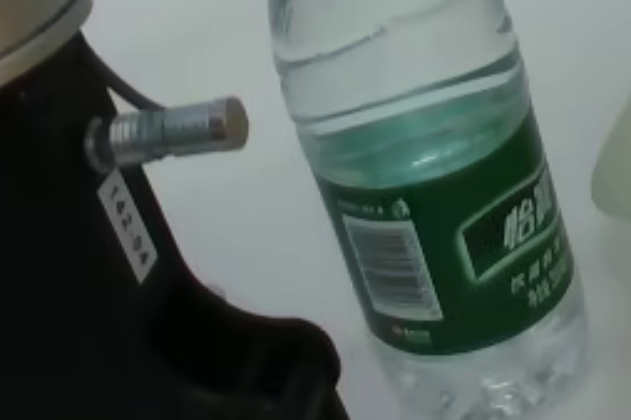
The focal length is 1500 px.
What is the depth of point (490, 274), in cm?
37.9
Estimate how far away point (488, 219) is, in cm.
37.3
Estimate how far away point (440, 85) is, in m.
0.358
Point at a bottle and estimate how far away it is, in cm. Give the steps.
Pixel: (396, 55)
Edge pixels: (293, 121), (519, 63)
Apparent size = √((519 − 293)² + (121 − 63)²) = 233 px
Physical size ≈ 5.8 cm
Depth = focal length × physical size / apparent size = 1500 × 5.8 / 233 = 37.3 cm
